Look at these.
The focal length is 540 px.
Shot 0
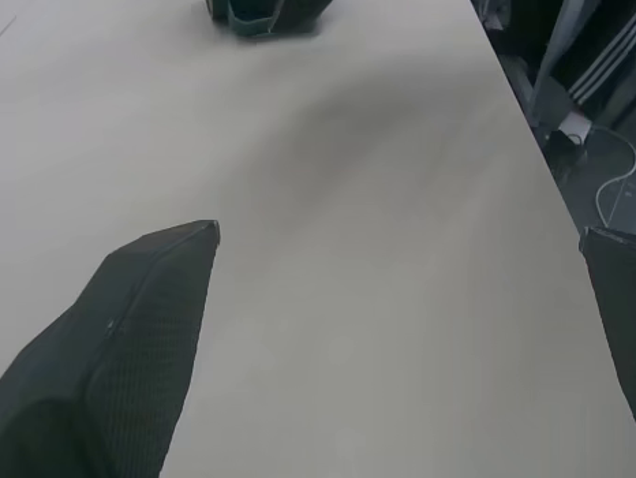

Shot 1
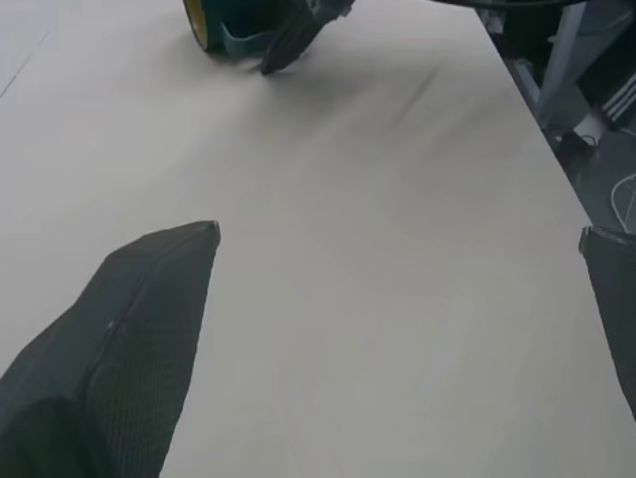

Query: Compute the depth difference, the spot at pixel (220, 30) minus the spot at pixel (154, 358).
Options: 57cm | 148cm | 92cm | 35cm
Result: 35cm
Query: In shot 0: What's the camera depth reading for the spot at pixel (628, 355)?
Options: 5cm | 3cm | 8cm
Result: 8cm
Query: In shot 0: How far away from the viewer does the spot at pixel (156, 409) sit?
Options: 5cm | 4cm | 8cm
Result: 8cm
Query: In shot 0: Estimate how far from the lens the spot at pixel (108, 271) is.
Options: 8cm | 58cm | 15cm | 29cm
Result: 8cm
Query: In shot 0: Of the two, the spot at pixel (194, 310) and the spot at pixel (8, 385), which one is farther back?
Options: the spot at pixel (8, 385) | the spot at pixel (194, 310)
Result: the spot at pixel (194, 310)
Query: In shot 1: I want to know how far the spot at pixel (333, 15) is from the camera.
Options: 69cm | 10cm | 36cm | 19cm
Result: 36cm
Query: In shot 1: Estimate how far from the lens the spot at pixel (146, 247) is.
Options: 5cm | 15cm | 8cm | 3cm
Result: 8cm
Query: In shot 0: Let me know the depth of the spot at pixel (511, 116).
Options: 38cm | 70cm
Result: 38cm
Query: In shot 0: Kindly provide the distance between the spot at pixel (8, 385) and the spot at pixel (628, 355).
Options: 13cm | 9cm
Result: 9cm
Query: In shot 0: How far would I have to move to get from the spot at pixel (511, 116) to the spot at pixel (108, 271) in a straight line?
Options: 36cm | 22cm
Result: 36cm
